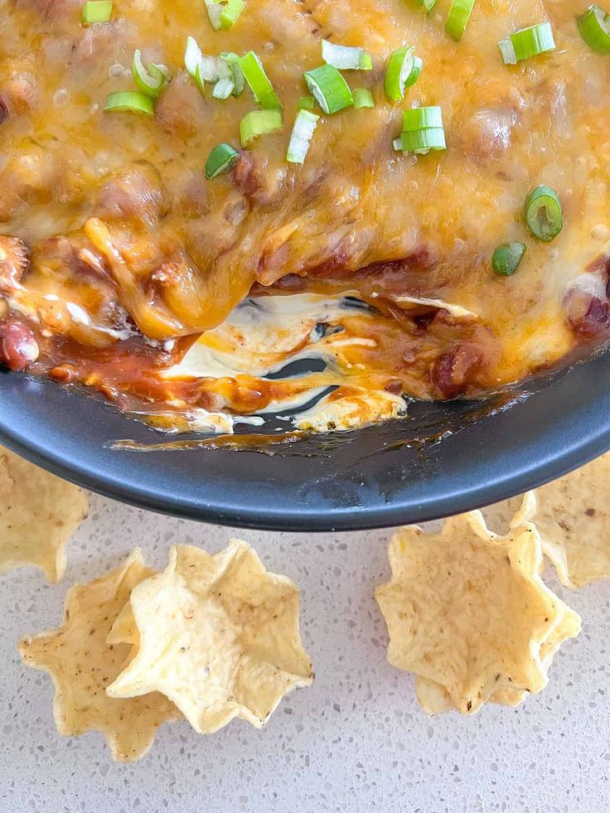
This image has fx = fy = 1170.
Operator: nearer the camera? the sliced green onion located at column 259, row 82 or the tortilla chip located at column 97, row 666
A) the tortilla chip
B) the sliced green onion
Robot: B)
Operator: nearer the camera? point column 335, row 650 or point column 564, row 206
A) point column 335, row 650
B) point column 564, row 206
Robot: B)
Operator: What's the distance from my viewpoint to point column 205, row 670?
A) 31.7 cm
B) 18.5 cm
Robot: A)
Operator: How far does point column 456, row 549 lie from the point of view of this shot?
A) 6.3 cm
B) 18.8 cm
C) 32.3 cm
D) 10.9 cm
Robot: C)
